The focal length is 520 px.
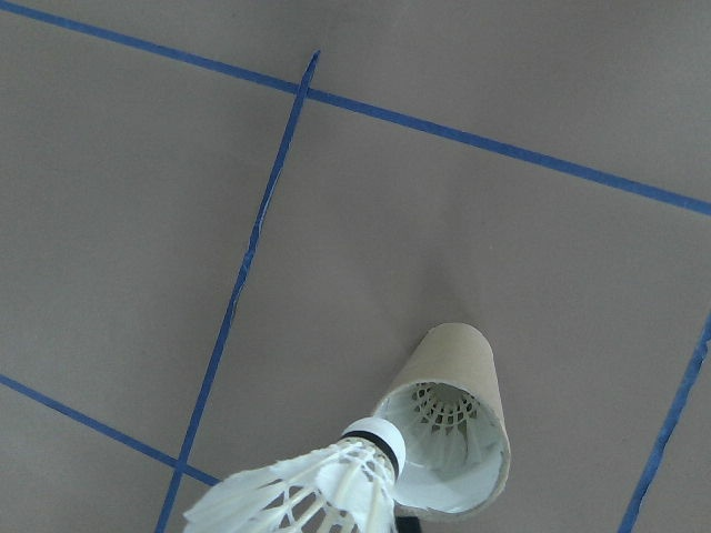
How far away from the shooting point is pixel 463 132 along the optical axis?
458 mm

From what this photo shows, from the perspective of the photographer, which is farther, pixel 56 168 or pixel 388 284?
pixel 56 168

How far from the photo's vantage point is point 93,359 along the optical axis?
21.55 inches

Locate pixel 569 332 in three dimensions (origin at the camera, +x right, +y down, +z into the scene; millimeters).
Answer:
(181, 48, 442)

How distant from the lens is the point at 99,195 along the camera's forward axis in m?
0.542

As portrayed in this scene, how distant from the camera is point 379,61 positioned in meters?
0.474

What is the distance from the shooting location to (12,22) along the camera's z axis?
56.1 cm

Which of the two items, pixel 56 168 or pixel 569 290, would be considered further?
pixel 56 168

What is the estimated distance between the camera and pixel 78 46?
0.544 m

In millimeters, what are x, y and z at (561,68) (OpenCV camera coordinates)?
(174, -175, 440)

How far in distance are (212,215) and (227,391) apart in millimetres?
173

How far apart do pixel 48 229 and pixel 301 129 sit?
0.975 ft

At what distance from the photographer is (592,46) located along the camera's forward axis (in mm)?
434

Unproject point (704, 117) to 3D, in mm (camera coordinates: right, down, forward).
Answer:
(280, -127, 417)

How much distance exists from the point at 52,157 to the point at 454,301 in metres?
0.444

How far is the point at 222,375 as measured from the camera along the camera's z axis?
51.5 centimetres

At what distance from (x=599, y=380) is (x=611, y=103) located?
0.755 feet

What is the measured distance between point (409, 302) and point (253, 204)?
0.176 m

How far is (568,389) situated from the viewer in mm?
443

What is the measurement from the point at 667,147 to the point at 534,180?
10.5 centimetres
